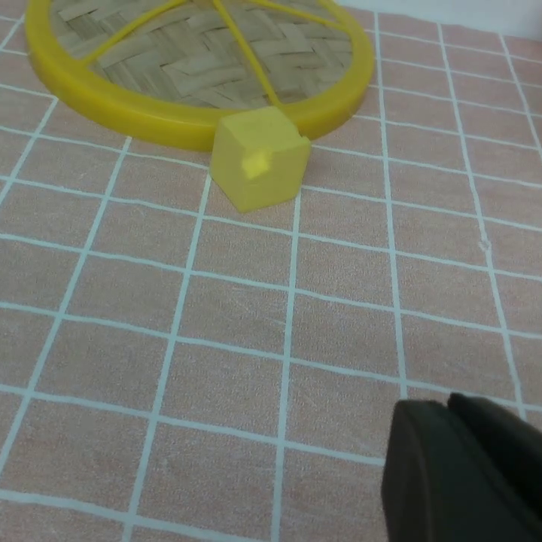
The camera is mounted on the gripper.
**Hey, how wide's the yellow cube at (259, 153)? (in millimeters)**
58 mm

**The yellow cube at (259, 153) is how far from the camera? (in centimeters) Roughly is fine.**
35 cm

